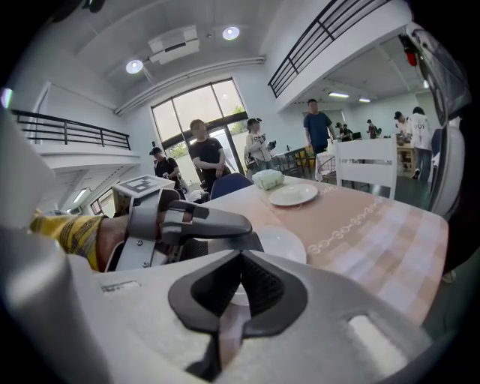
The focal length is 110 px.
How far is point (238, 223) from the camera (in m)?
0.131
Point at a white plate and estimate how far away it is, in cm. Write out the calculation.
Pixel: (295, 193)
Opposite edges: (269, 198), (317, 191)
Size in the image = √((317 - 269)² + (198 - 191)²) = 49 px
True size ≈ 14.5 cm
Distance from the camera = focal length × true size / size in the image = 110 × 14.5 / 49 = 32.6 cm
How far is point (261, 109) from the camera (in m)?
3.595
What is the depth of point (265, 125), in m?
3.740
